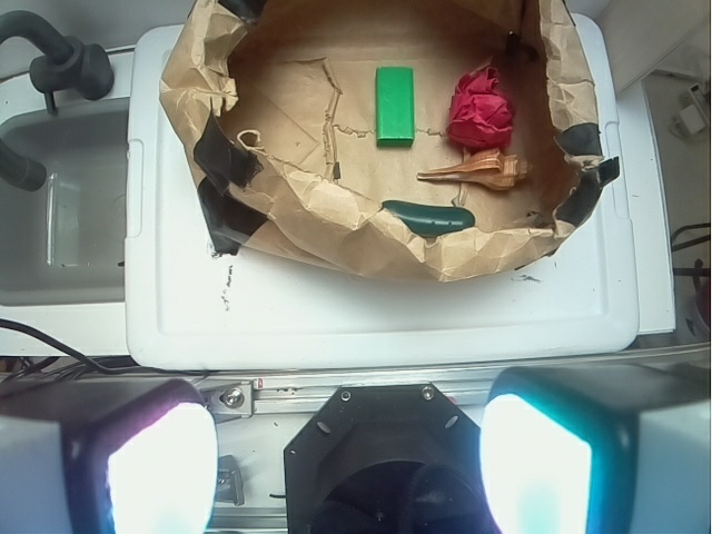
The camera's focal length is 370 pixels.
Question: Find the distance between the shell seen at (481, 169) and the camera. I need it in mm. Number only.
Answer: 274

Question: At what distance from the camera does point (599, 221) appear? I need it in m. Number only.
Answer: 0.290

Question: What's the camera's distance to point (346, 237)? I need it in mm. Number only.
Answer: 187

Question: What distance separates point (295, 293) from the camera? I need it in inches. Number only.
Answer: 11.2

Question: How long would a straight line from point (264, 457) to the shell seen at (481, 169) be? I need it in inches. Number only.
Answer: 10.8

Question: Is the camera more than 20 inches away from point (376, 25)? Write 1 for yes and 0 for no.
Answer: 0

